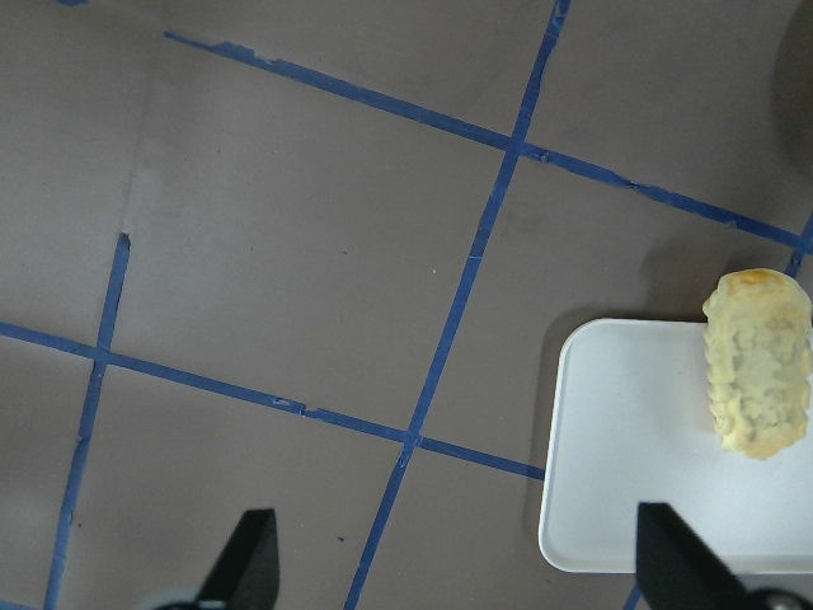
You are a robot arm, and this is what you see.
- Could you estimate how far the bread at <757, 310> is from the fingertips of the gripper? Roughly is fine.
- 34 centimetres, roughly.
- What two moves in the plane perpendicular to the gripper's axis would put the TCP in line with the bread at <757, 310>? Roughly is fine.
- Go 23 centimetres right and 3 centimetres up.
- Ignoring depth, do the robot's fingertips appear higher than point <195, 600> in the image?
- Yes.
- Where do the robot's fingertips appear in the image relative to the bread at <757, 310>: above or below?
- The robot's fingertips appear below the bread at <757, 310> in the image.
